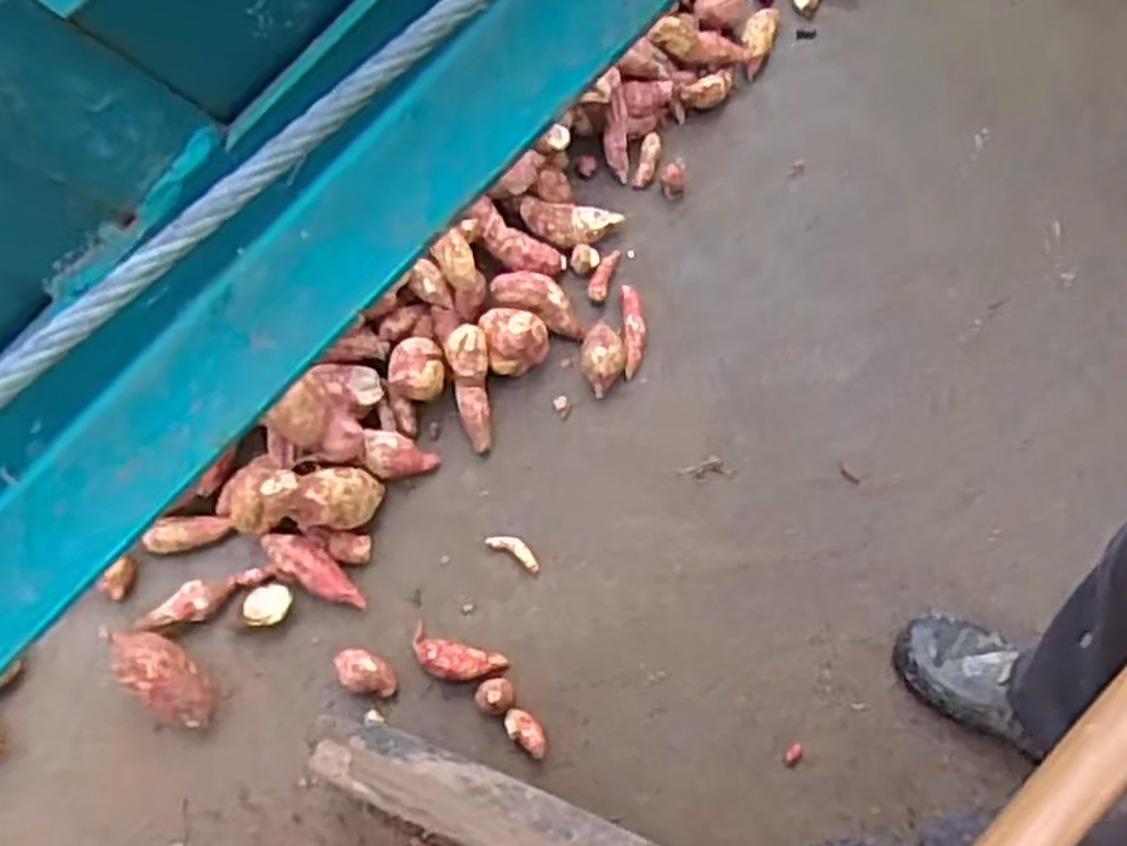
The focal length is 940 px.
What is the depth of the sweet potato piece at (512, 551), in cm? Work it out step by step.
Endpoints: (486, 538), (539, 571)
Real size ≈ 8.6 cm
Size in pixels = √((539 - 486)² + (571 - 538)²) = 62 px
Distance = focal length · real size / size in pixels = 940 · 8.6 / 62 = 130.4 cm
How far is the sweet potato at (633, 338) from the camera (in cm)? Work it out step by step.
Endpoints: (626, 284), (630, 381)
Real size ≈ 14.9 cm
Size in pixels = √((630 - 626)² + (381 - 284)²) = 97 px
Distance = focal length · real size / size in pixels = 940 · 14.9 / 97 = 144.4 cm
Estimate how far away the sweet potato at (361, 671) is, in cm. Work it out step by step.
Endpoints: (335, 674), (395, 674)
Real size ≈ 7.5 cm
Size in pixels = 395 - 335 = 60 px
Distance = focal length · real size / size in pixels = 940 · 7.5 / 60 = 117.5 cm
